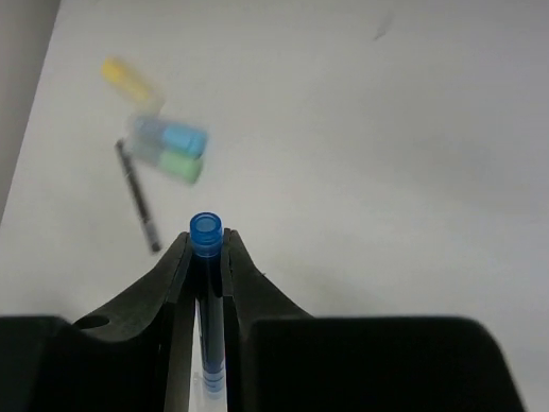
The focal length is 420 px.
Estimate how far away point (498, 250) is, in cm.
23.1
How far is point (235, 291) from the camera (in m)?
0.09
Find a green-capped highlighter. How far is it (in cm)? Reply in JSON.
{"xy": [173, 162], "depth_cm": 39.4}
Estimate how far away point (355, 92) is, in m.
0.30
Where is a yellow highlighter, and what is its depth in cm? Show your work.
Position in the image: (119, 72)
Endpoints: (123, 95), (141, 76)
Size in pixels = √((141 - 123)² + (95 - 76)²) = 26 px
Actual size ≈ 3.1 cm
Depth = focal length · actual size / size in pixels = 420 · 3.1 / 26 = 50.1 cm
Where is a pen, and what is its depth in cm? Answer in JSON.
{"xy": [125, 161], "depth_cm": 46.8}
